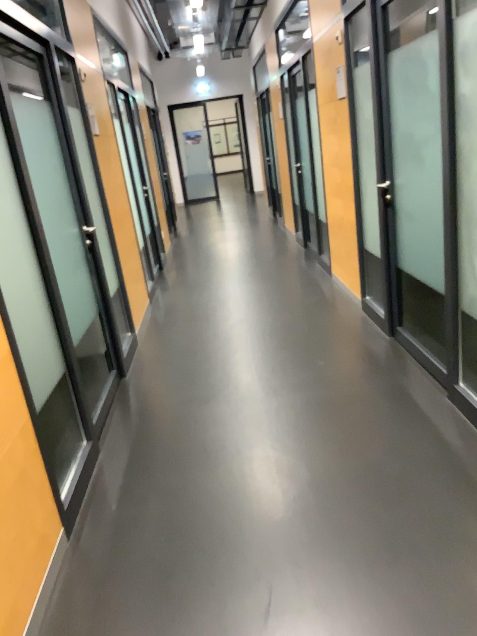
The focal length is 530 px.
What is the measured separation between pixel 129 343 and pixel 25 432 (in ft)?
7.66

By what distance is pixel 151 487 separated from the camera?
2.37 metres

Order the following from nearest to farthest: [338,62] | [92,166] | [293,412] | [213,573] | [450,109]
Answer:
1. [213,573]
2. [450,109]
3. [293,412]
4. [92,166]
5. [338,62]

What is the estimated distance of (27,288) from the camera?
208 centimetres

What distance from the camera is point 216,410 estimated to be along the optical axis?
9.78 ft

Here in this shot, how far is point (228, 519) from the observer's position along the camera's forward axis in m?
2.10

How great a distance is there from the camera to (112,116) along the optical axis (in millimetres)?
4125

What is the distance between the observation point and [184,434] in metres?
2.77

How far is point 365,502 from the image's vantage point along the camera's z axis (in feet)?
6.84

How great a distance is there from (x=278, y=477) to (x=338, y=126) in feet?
10.0

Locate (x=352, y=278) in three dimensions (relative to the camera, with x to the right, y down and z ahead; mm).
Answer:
(969, -275, 4477)

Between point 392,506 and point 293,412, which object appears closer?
point 392,506

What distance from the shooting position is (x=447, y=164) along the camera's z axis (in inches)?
91.7

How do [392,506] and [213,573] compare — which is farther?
[392,506]

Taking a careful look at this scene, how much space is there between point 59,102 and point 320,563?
8.42 feet

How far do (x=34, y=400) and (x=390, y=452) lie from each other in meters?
1.52

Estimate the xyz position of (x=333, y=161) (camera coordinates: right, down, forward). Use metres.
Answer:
(0.81, -1.27, 4.53)

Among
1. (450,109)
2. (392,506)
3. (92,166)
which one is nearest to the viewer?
(392,506)

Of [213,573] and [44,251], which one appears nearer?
[213,573]

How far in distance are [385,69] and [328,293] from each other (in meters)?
2.07

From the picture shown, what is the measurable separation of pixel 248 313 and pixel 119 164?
1.58 meters

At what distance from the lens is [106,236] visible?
3.66m

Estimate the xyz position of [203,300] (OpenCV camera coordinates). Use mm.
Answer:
(-312, -97, 4949)
